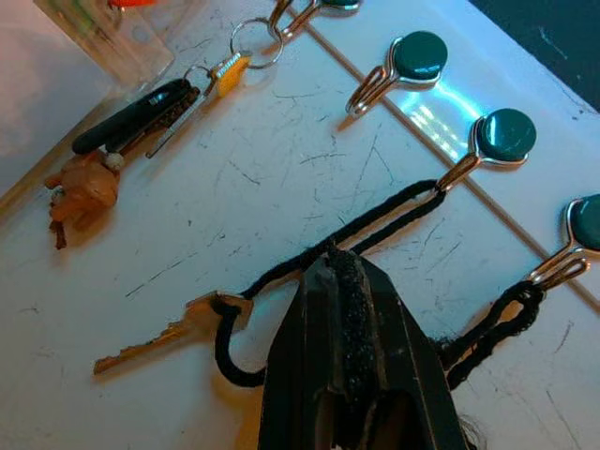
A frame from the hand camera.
(1) Which one's further back, point <346, 356> or the brass key @ <168, 335>? Answer in JSON.
Solution: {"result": "brass key @ <168, 335>"}
(2) what is distance between point <346, 383> and the brass key @ <168, 335>
Use m. Answer in JSON.
Solution: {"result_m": 0.075}
(3) what's the real distance point <498, 263> to point <303, 337>
Use m. Answer in JSON.
Solution: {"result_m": 0.080}
(4) Find the distance between point <498, 263> and the camera. Use m. Answer in JSON.
Solution: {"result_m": 0.121}
(5) Let me know how far beyond point <126, 397> point <171, 159> sits along the viewing direction. Use m. Answer in JSON.
Solution: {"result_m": 0.022}
